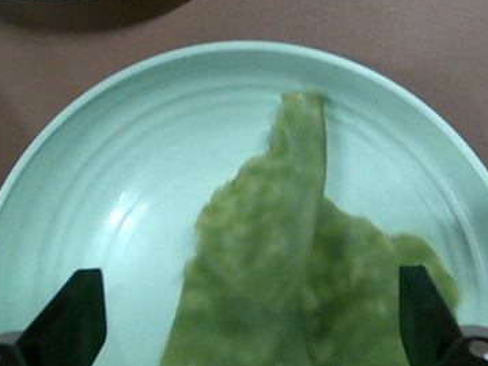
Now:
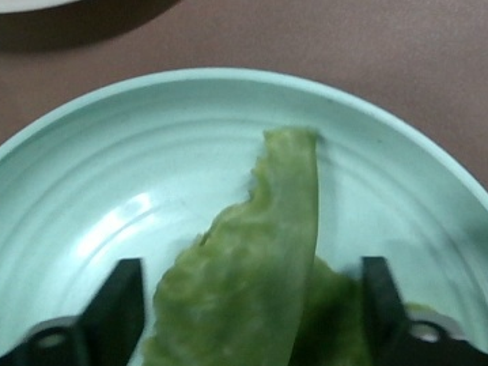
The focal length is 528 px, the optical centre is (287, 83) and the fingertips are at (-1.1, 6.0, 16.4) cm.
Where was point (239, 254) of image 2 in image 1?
[263, 192]
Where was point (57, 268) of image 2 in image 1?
[110, 211]
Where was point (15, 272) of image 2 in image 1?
[74, 216]
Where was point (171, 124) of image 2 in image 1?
[205, 88]
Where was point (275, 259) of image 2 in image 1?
[291, 196]
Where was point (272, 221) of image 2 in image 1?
[289, 166]
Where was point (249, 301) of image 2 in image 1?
[271, 229]
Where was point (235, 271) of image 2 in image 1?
[259, 206]
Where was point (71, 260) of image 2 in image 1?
[121, 204]
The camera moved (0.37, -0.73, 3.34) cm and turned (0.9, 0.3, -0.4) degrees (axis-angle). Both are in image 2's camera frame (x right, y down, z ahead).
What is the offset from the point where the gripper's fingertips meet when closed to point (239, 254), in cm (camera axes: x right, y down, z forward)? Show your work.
Match in image 1: (263, 192)
Lens distortion: small
Corrected for the turn = (263, 192) rotated by (-0.9, -0.3, 0.4) degrees = (259, 201)
Parallax in y = 201 - 254 = -53 px
Pixels from centre = 201 - 83 = 118 px
Depth = (focal length * move down - pixels from centre * move ahead) / parallax = (528 * (-0.73) - 118 * 3.34) / (-53) = (-385.44 - 394.12) / (-53) = -779.56 / (-53) = 14.7 cm
Right of the camera = (x - centre x) * depth / focal length = (239 - 287) * 14.7 / 528 = -1.3 cm
Down from the camera = (y - centre y) * depth / focal length = (254 - 83) * 14.7 / 528 = 4.8 cm
Offset = (right, down, depth) - fingertips = (-1.3, 4.8, 14.7) - (-1.1, 6.0, 16.4) = (-0.2, -1.2, -1.7) cm
Would closing now pinch that exact spot? maybe
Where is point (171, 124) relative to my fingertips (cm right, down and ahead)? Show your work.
Match in image 1: (205, 88)
Lens distortion: small
Corrected for the turn = (205, 88) rotated by (-0.9, -0.3, 0.4) degrees = (202, 96)
Parallax in x = 202 - 171 = 31 px
Pixels from centre = 202 - 287 = -85 px
Depth = (focal length * move right - pixels from centre * move ahead) / parallax = (528 * 0.37 - (-85) * 3.34) / 31 = (195.36 - (-283.9)) / 31 = 479.26 / 31 = 15.5 cm
Right of the camera = (x - centre x) * depth / focal length = (171 - 287) * 15.5 / 528 = -3.4 cm
Down from the camera = (y - centre y) * depth / focal length = (124 - 83) * 15.5 / 528 = 1.2 cm
Offset = (right, down, depth) - fingertips = (-3.4, 1.2, 15.5) - (-1.1, 6.0, 16.4) = (-2.3, -4.8, -0.9) cm
Would closing now pinch that exact spot? no
